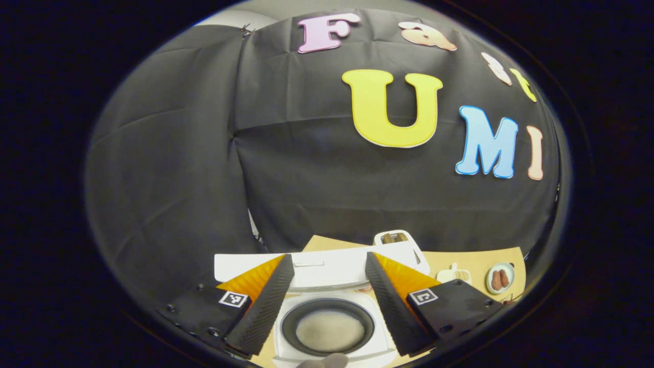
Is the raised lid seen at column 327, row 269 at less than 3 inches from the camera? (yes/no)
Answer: No
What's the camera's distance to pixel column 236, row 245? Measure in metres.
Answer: Roughly 0.692 metres
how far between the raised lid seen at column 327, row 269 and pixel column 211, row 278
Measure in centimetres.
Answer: Roughly 80.0 centimetres
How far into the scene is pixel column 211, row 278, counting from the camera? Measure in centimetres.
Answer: Roughly 51.7 centimetres
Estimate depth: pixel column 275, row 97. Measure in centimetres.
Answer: Roughly 51.7 centimetres
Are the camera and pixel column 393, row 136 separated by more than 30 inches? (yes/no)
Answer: No
